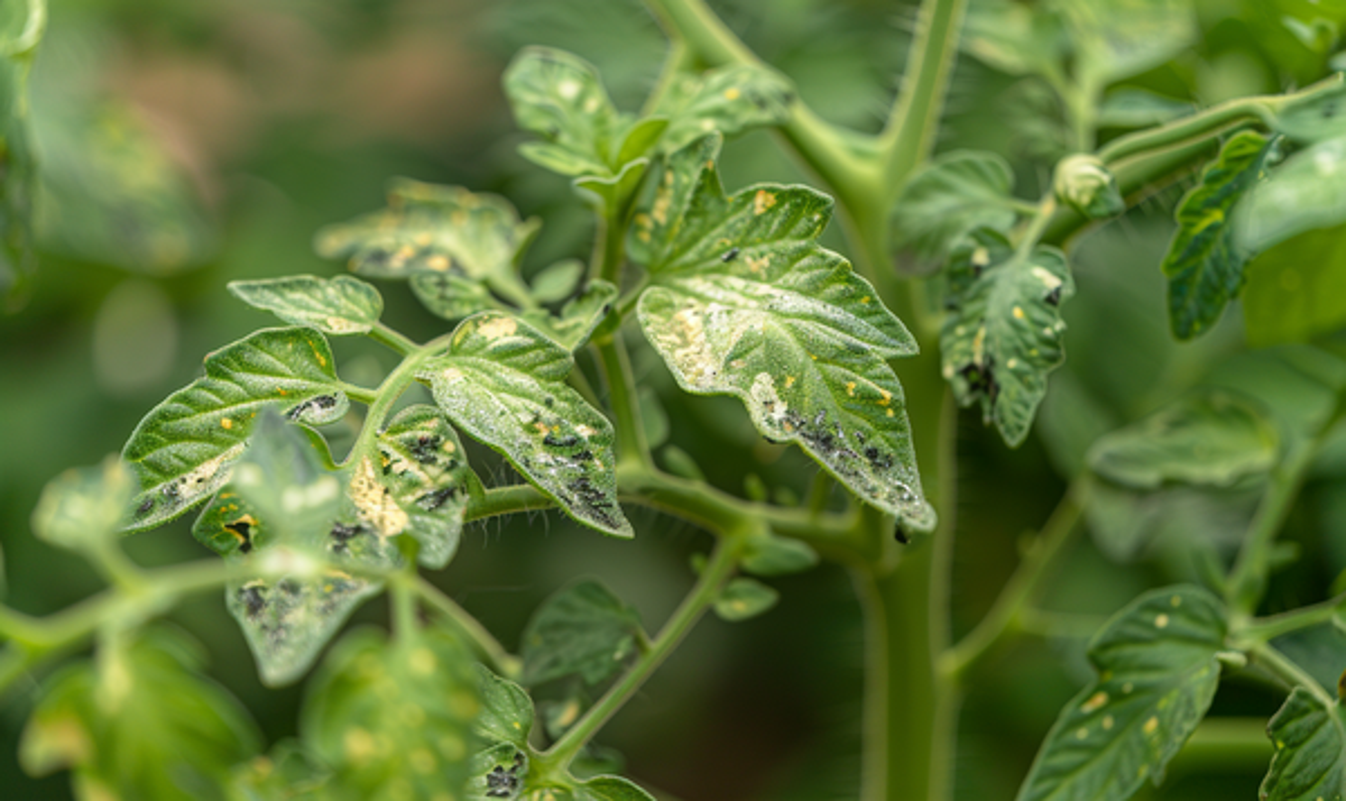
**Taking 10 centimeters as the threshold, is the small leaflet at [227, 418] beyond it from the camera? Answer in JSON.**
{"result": true}

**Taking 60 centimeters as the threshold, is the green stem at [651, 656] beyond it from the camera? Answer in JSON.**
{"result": false}

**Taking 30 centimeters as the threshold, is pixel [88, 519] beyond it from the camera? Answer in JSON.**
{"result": false}

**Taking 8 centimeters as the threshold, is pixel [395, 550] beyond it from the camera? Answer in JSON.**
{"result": true}

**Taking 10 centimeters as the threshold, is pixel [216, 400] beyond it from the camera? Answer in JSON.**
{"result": true}

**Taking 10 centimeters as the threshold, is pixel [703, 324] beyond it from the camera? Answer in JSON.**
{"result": true}

